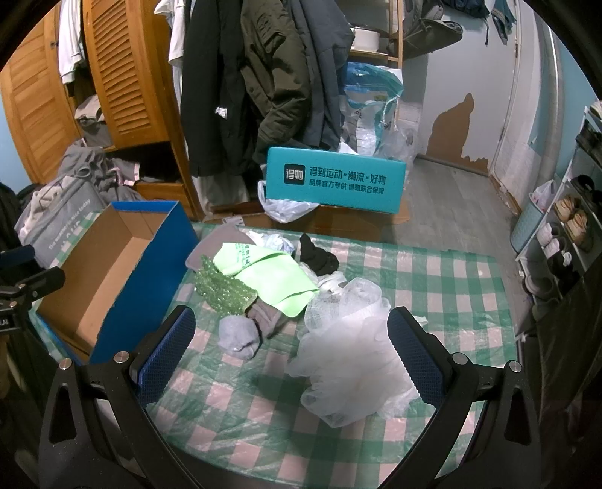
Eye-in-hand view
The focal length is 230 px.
Input: Which object has the greater depth, the surface at <357, 244> or the surface at <418, 81>?
Output: My answer is the surface at <418, 81>.
Input: Where along the depth axis is the surface at <197, 115>, counting from the camera (mm)?
Output: Its depth is about 548 mm.
Input: Which sits in front relative to the camera, the surface at <147, 288> or the surface at <291, 150>?
Output: The surface at <147, 288> is closest.
Input: distance camera the surface at <252, 382>
Report lengths in mm.
Output: 268 mm or so.
Input: In the actual world, the surface at <357, 244> is how far from the surface at <197, 115> (mm)?
Output: About 548 mm apart.
